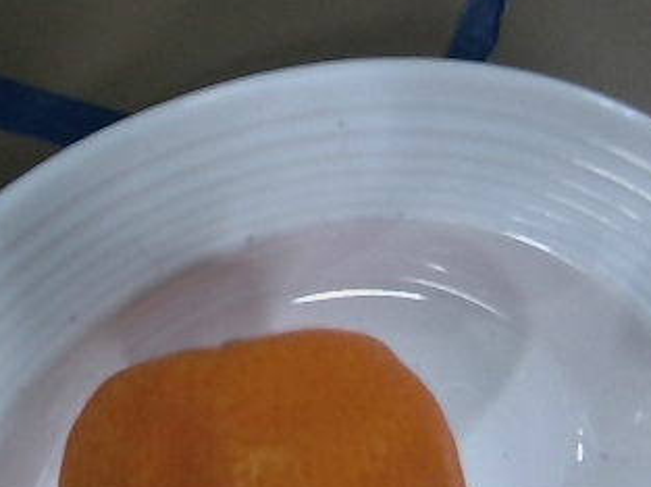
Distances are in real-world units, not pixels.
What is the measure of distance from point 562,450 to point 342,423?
0.087m

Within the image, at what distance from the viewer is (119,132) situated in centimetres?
15.3

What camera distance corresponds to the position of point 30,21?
17.6 cm

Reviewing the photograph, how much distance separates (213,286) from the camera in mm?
180

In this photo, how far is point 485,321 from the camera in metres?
0.206

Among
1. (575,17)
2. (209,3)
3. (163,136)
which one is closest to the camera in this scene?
(163,136)

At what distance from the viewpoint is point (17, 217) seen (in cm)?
15.4

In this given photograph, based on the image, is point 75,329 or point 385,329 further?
point 385,329

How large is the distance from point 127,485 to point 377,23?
101 mm

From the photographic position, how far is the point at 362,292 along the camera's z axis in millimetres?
196

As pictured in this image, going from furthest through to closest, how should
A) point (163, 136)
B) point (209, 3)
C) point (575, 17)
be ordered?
point (575, 17) → point (209, 3) → point (163, 136)

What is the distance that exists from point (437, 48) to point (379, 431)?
3.18 inches

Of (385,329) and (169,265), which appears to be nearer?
(169,265)

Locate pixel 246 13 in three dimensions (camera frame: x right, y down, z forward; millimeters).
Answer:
(-15, -44, 186)

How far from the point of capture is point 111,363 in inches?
7.11

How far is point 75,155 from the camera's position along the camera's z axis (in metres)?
0.152

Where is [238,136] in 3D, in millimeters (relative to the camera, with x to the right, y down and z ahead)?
(-15, -18, 161)

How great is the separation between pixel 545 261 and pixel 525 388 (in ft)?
0.128

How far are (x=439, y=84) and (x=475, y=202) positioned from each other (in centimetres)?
2.5

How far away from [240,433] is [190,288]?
0.034 metres

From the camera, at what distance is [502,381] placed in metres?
0.217

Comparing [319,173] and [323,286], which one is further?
[323,286]

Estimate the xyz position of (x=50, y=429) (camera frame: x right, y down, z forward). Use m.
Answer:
(-0.053, 0.036, 0.182)
